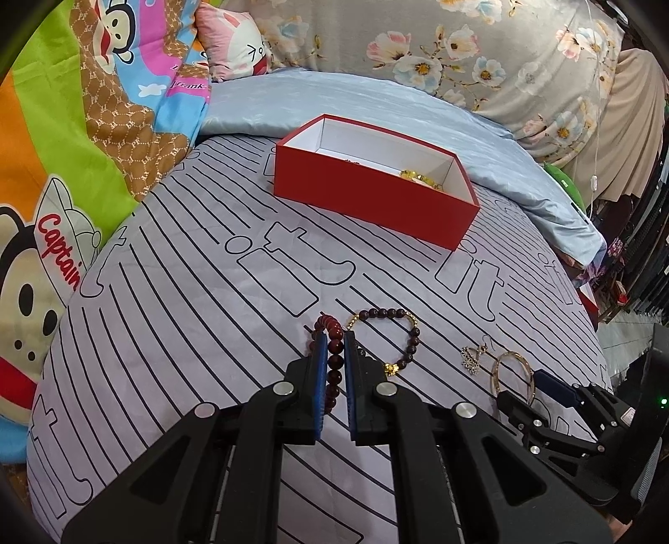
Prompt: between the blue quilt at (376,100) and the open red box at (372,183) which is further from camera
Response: the blue quilt

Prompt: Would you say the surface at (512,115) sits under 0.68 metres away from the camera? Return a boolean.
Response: false

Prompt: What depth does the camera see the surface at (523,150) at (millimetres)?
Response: ~900 millimetres

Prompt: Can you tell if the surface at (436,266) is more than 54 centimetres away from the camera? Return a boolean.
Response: false

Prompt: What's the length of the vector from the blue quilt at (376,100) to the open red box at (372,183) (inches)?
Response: ~25 inches

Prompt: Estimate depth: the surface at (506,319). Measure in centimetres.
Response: ~23 centimetres

